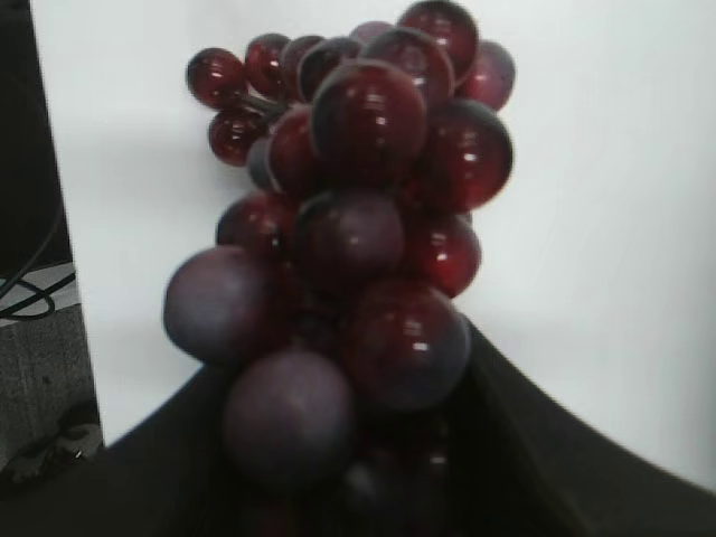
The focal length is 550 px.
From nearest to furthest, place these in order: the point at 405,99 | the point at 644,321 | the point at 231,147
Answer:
1. the point at 405,99
2. the point at 231,147
3. the point at 644,321

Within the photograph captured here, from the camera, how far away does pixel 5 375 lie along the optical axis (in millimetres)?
1235

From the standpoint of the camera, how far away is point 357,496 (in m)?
0.084

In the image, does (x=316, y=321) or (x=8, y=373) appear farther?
(x=8, y=373)

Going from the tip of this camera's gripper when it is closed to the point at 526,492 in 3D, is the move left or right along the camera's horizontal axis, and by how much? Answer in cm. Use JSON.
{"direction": "right", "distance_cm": 2.0}

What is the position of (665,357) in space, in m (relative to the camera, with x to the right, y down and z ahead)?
(0.118, 0.042, 0.215)

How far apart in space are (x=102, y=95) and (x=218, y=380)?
0.474 feet

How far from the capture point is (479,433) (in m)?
0.087

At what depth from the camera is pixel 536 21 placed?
0.603ft

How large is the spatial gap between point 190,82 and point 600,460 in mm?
164

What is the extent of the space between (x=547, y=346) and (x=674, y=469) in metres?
0.079

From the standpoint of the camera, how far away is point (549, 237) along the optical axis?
203mm

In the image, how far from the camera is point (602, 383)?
220mm

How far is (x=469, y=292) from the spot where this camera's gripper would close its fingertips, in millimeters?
101

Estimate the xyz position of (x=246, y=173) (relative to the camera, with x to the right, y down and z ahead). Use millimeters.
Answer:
(-41, -27, 200)

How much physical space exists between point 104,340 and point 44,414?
1.265 metres

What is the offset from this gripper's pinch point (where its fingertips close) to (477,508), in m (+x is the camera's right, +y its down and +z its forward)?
(0.020, 0.016, -0.032)

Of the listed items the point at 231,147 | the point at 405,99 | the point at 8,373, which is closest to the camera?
the point at 405,99

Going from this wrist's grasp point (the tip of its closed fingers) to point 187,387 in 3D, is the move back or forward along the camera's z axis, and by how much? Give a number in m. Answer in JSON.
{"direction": "back", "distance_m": 0.031}

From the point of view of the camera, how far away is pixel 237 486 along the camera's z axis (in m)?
0.089

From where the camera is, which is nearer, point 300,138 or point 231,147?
point 300,138

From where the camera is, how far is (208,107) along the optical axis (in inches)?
7.61

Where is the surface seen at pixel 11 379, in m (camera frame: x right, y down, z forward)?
(-0.781, 0.295, 1.239)

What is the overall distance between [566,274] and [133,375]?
176 millimetres

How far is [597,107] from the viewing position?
0.190 m

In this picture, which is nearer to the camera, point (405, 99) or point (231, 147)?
point (405, 99)

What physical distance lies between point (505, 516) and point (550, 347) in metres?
0.153
